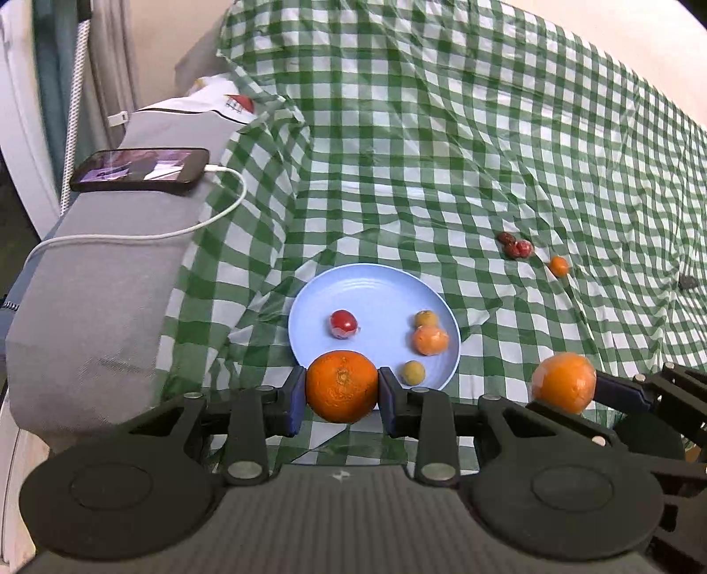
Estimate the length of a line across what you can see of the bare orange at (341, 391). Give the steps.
Physical size ≈ 3.2 cm
Edge pixels: (341, 350), (341, 423)
Size in pixels = 423 - 350 = 73 px
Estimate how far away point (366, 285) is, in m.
0.424
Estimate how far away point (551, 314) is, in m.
0.439
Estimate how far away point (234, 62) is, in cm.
50.7
